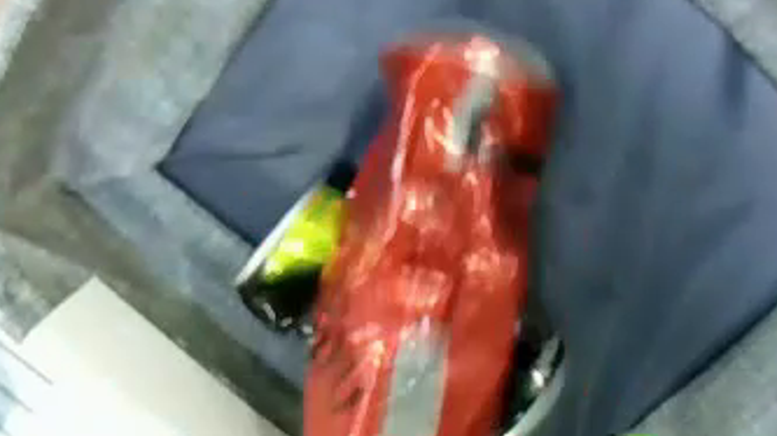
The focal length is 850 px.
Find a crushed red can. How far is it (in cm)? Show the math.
Position in the image: (428, 276)
Edge pixels: (336, 252), (526, 290)
Apparent size = √((526 − 336)² + (290 − 252)²) = 194 px
Physical size ≈ 5.2 cm
Distance from the camera = focal length × physical size / apparent size = 850 × 5.2 / 194 = 22.8 cm
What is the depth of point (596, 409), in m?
0.317
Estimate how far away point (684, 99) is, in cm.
26.1
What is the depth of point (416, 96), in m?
0.212
